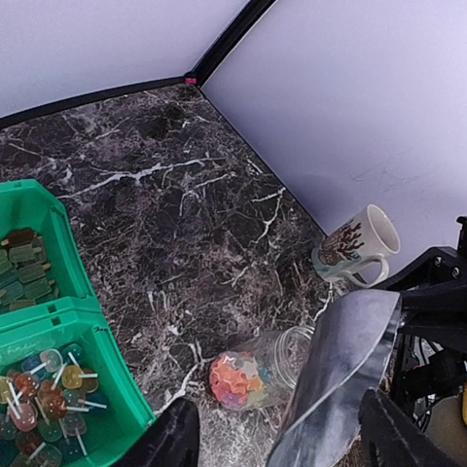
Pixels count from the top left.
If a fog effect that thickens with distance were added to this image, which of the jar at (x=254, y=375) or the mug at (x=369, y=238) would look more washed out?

The mug.

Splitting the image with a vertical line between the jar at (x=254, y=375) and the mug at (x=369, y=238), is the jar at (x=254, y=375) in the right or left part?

Left.

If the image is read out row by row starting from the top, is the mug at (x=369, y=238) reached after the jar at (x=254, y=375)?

No.

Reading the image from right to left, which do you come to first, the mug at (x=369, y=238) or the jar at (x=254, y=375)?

The mug.

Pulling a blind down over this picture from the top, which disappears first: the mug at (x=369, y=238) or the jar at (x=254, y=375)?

The mug.

